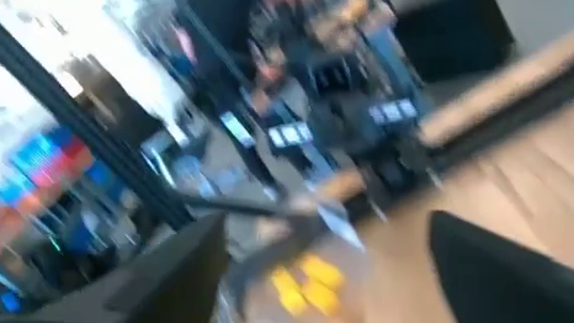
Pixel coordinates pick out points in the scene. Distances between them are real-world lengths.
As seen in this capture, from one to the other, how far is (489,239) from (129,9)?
15.609 ft

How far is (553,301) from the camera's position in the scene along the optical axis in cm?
6.0

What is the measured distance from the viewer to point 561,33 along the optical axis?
2.238 meters

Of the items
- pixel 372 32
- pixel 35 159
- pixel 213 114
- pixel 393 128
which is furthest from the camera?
pixel 35 159

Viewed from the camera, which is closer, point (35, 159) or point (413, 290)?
point (413, 290)

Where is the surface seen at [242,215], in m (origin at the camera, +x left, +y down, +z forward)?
(0.078, 0.093, 0.701)

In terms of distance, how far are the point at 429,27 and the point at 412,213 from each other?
6.905 feet

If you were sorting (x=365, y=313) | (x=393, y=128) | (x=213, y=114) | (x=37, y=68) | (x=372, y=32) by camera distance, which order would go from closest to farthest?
(x=393, y=128) → (x=365, y=313) → (x=37, y=68) → (x=372, y=32) → (x=213, y=114)

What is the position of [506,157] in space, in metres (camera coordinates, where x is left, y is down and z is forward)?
(-0.331, -0.007, 0.590)

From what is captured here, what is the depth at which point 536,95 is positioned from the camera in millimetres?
628

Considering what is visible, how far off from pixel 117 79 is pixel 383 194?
4249mm

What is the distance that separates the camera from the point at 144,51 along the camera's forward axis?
4.357 meters

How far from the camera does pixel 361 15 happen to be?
1.822m

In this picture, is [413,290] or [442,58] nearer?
[413,290]

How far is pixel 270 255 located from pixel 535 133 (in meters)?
0.494

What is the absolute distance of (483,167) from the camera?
1.984 ft

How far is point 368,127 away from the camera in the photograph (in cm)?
45.4

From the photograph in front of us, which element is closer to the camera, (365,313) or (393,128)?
(393,128)

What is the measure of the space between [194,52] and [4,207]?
2.579m

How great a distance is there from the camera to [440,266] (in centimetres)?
9.9

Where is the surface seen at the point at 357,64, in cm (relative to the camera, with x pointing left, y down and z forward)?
(-8.6, -11.7, 48.1)

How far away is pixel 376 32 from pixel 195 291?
1.805 m

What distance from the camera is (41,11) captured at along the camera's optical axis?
12.810ft
